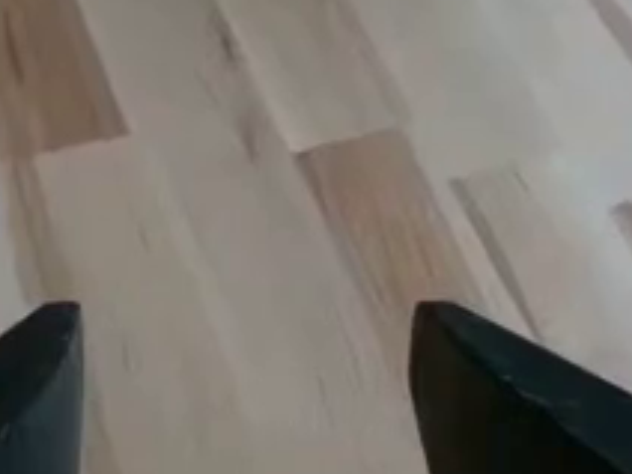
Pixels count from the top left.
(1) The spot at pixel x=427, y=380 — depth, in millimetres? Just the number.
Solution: 105
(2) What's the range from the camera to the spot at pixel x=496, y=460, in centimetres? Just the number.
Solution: 9.0
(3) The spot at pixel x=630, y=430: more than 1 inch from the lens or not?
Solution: Yes
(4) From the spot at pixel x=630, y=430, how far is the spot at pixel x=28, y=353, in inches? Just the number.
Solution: 2.0
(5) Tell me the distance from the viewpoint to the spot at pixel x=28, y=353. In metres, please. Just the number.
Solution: 0.089
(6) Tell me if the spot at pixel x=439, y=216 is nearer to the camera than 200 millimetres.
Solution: No
